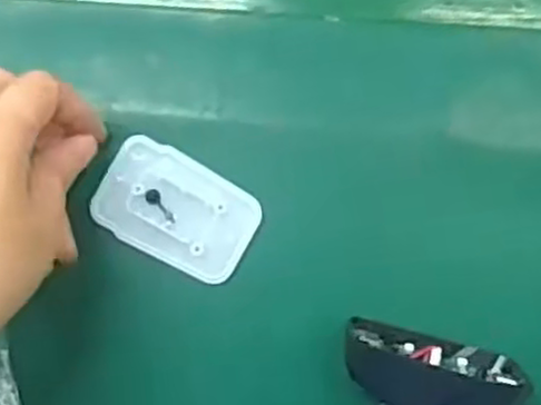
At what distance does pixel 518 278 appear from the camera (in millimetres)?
341

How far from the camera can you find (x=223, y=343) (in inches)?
13.34

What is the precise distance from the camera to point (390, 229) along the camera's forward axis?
1.125 ft

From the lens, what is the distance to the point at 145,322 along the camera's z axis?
341mm

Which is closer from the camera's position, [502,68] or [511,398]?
[511,398]

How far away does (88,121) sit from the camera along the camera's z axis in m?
0.33

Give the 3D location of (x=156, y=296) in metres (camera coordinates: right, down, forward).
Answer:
(-0.050, 0.041, 0.341)

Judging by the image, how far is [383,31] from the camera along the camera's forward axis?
355 mm

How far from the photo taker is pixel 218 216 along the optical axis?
342 millimetres

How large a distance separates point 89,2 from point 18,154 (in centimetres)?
11.7

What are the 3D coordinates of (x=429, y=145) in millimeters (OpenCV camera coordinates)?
(68, -25, 349)

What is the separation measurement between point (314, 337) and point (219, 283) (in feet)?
0.15

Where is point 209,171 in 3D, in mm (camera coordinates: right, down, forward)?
(-27, -13, 345)

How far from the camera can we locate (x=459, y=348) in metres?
0.34

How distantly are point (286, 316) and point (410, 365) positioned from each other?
59 millimetres

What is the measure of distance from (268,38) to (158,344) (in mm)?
144

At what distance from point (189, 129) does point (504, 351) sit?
0.538 ft

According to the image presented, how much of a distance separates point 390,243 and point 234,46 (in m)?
0.11

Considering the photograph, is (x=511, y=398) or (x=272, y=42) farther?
(x=272, y=42)

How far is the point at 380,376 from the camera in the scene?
0.30 meters

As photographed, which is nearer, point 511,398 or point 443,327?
point 511,398
